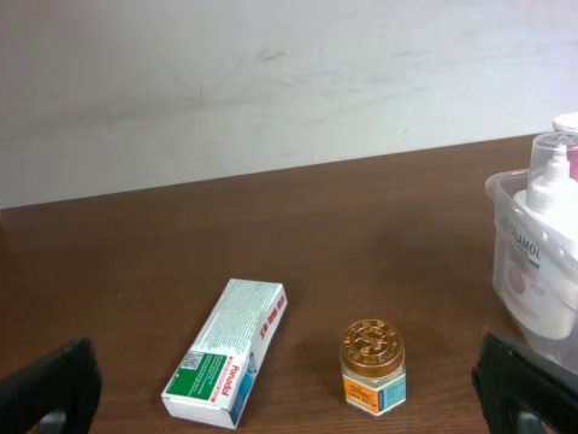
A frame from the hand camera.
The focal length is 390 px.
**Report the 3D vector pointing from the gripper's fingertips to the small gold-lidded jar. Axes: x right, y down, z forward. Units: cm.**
(5.0, 4.4, 14.5)

